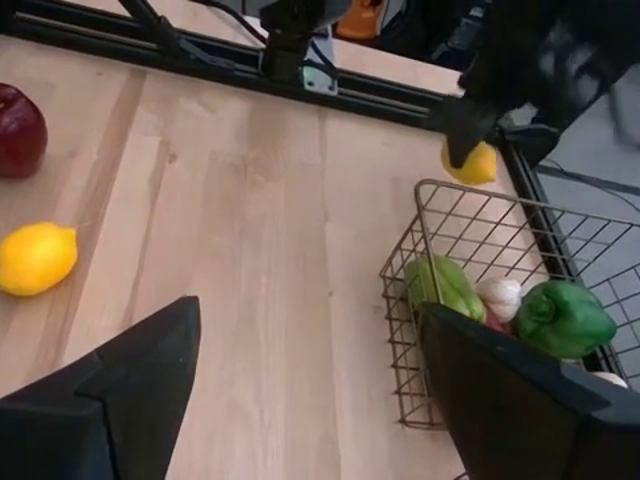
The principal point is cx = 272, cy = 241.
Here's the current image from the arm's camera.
- Write the position of the red apple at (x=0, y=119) relative to the camera as x, y, z, in metres, using the axes x right, y forward, z up.
= (-0.237, 0.369, 0.106)
- What is the vector from the point where the gripper's fingertips close together to the lemon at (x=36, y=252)? Camera axes: x right, y forward, z up. Unit: metres.
= (-0.200, 0.232, 0.010)
